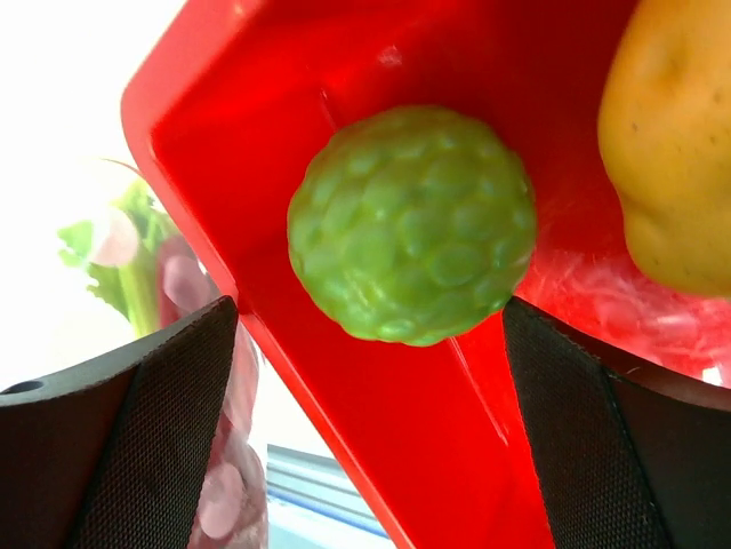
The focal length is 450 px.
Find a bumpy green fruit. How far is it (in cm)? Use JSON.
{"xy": [412, 223], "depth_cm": 11.3}
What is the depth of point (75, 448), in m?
0.07
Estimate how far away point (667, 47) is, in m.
0.07
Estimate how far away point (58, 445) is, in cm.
6.7
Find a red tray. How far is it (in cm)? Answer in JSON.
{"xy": [247, 85], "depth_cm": 13.8}
